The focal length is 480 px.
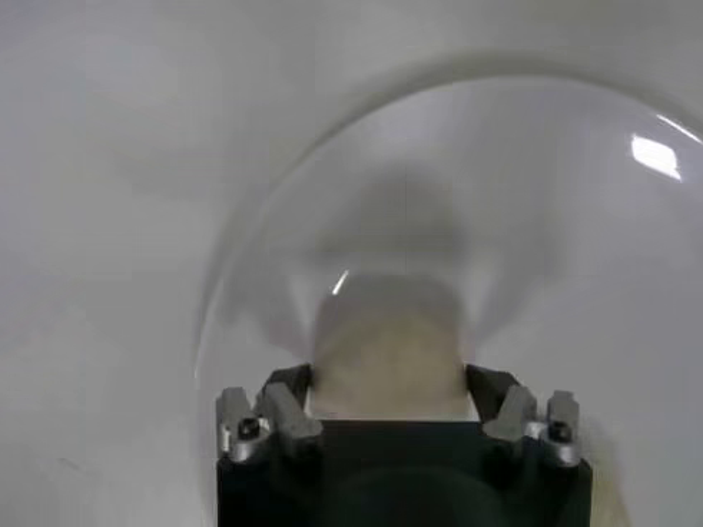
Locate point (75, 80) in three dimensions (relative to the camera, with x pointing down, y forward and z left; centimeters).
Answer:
(-9.3, 24.6, 14.1)

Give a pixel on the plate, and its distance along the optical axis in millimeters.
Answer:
(547, 215), 243 millimeters

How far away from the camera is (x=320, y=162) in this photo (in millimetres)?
227

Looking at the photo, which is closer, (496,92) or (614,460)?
(496,92)

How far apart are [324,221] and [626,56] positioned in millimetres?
189

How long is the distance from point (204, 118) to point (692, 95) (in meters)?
0.265

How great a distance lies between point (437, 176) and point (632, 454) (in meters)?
0.184

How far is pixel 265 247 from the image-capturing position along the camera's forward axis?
22.7 centimetres

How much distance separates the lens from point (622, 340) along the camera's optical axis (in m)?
0.251

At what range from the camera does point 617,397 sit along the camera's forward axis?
0.252 m

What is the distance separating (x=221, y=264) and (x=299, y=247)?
0.046 metres

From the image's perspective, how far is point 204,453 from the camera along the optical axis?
0.793ft

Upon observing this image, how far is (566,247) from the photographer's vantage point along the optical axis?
0.246 metres

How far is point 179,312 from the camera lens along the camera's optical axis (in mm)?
246

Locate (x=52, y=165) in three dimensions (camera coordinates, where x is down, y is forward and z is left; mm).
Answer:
(-50, 245, 152)

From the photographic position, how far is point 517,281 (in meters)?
0.247
